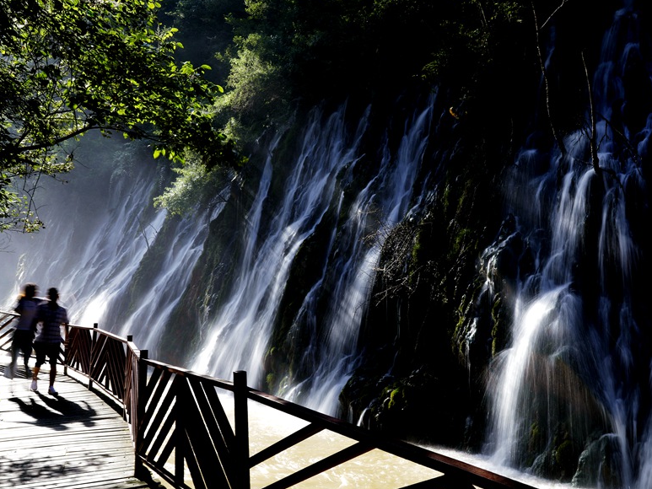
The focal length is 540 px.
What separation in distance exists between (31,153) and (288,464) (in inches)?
303

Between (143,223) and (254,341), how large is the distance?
18.9m

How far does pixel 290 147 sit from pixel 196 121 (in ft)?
35.7

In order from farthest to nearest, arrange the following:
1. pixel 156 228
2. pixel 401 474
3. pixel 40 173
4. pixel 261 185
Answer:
pixel 156 228 → pixel 261 185 → pixel 40 173 → pixel 401 474

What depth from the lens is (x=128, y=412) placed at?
8365 mm

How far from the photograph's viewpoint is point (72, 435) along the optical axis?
7765 millimetres

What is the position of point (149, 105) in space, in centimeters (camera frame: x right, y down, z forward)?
(-308, -243, 962)

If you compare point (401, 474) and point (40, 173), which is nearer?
point (401, 474)

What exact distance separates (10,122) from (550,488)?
1067 cm

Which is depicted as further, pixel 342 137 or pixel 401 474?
pixel 342 137

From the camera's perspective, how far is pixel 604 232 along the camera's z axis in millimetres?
8581

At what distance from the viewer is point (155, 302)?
2471 cm

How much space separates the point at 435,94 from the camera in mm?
14066

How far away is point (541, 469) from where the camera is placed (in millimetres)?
7530

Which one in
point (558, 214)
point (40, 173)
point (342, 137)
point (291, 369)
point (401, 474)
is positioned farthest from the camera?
point (342, 137)

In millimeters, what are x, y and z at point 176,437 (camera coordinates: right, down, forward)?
(-1385, 1792, 5125)

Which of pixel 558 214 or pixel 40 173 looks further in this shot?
pixel 40 173

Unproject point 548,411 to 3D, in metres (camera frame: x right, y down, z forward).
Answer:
(3.25, 2.44, 7.83)

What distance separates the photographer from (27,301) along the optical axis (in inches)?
414

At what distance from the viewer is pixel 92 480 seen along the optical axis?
587cm

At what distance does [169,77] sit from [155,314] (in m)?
16.4

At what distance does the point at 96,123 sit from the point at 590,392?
9.10 metres

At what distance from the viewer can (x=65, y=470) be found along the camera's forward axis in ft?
20.4
